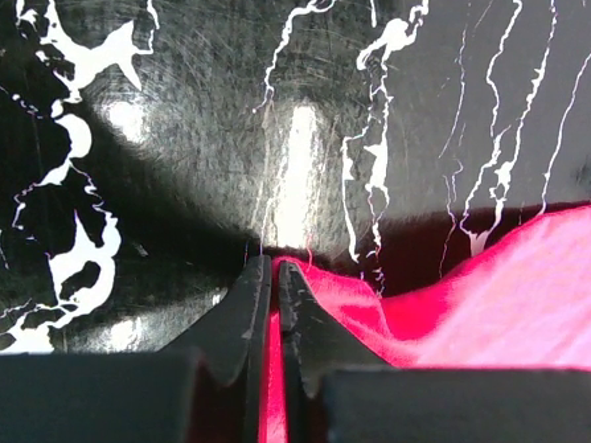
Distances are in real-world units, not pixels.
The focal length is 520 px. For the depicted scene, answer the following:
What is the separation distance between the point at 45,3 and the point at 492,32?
13.5 cm

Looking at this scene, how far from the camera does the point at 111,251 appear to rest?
127mm

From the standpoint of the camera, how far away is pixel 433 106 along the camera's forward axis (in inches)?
6.56

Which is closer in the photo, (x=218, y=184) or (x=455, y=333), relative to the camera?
(x=218, y=184)

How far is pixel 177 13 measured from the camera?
114 millimetres

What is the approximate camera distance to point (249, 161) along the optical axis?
0.14 meters

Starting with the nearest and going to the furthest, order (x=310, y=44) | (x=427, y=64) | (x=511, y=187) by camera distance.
1. (x=310, y=44)
2. (x=427, y=64)
3. (x=511, y=187)

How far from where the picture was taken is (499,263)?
8.36 inches

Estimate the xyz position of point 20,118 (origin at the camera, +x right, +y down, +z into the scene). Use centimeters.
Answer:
(-5.8, -2.2, 10.5)

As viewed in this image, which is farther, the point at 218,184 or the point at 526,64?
the point at 526,64

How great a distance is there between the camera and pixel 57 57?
105mm

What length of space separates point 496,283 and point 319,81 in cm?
12.7

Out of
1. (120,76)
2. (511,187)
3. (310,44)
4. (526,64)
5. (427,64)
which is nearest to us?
(120,76)

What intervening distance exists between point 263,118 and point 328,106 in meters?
0.02

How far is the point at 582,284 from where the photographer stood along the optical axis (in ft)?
0.85

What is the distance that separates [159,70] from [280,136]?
38mm

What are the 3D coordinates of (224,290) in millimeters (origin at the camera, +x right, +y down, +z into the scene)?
(-15, 15, 110)

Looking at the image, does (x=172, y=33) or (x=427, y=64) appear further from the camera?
(x=427, y=64)

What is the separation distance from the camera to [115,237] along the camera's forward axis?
126 millimetres

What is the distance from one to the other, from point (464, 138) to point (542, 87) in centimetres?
4.2

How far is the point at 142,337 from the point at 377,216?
82 millimetres

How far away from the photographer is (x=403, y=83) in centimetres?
15.7

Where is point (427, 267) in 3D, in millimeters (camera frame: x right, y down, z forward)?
(49, 17, 195)
